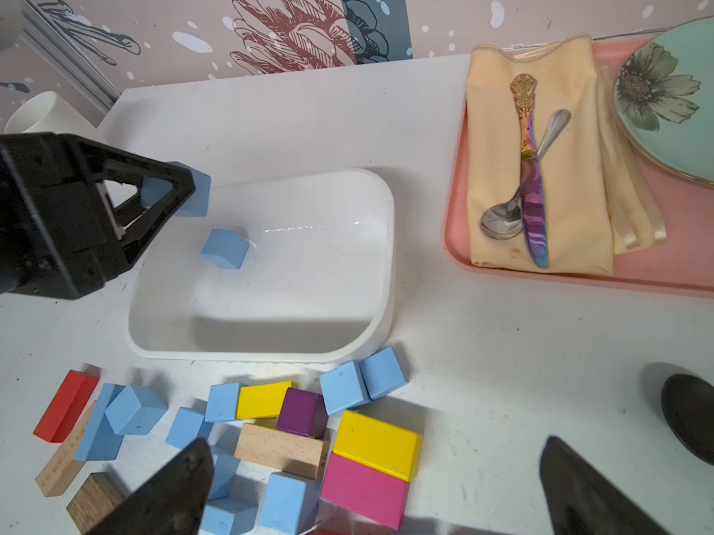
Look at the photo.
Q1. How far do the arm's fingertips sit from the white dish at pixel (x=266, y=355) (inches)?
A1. Distance is 6.4 in.

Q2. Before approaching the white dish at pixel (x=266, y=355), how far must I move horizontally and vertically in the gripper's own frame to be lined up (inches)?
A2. Move 3.2 in to the left and 2.8 in down.

